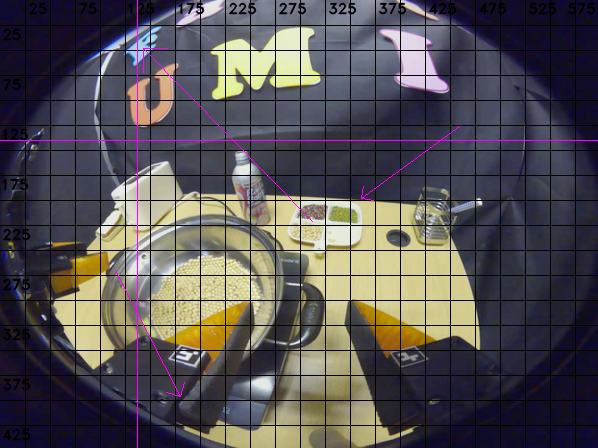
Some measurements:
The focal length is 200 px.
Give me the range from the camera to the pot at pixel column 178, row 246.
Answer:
11.3 inches
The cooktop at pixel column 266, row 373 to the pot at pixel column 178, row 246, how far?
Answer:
10.0 inches
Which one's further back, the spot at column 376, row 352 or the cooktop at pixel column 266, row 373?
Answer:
the cooktop at pixel column 266, row 373
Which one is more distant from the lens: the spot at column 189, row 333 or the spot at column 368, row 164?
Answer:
the spot at column 368, row 164
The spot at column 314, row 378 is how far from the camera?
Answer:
7.2 inches
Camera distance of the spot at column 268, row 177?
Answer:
26.8 inches
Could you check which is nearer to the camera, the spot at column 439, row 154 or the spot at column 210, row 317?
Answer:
the spot at column 210, row 317
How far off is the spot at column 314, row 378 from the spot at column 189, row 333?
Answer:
7.9 inches
